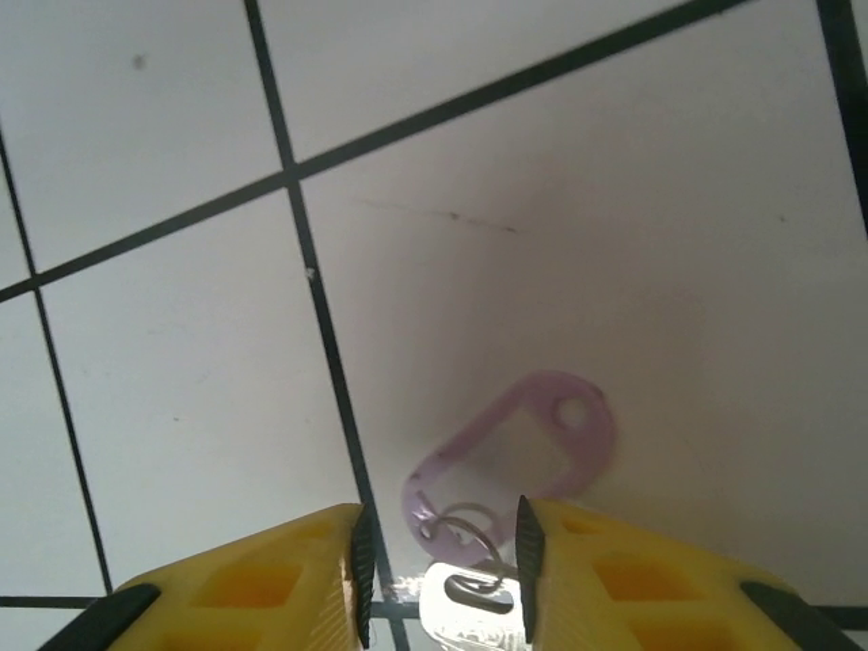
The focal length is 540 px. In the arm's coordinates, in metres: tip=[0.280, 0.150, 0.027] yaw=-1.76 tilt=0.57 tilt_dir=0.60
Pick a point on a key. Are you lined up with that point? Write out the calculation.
Key: pixel (522, 448)
Where the gripper would land: (478, 495)
Gap right in the image ≈ 0.009 m
Gap up in the image ≈ 0.010 m
Image right, in the arm's axes = (cos(yaw), sin(yaw)) = (cos(-1.76), sin(-1.76)) = (-0.188, -0.982)
Image up, in the arm's axes = (-sin(yaw), cos(yaw)) = (0.982, -0.188)
Move = gap right · image right + gap up · image up = 0.009 · (-0.188, -0.982) + 0.010 · (0.982, -0.188) = (0.008, -0.011) m
New position = tip + move = (0.280, 0.150) + (0.008, -0.011) = (0.288, 0.139) m
Length of the move = √(0.008² + (-0.011)²) = 0.014 m
Lined up (within 0.02 m)? 0.014 < 0.02, so yes
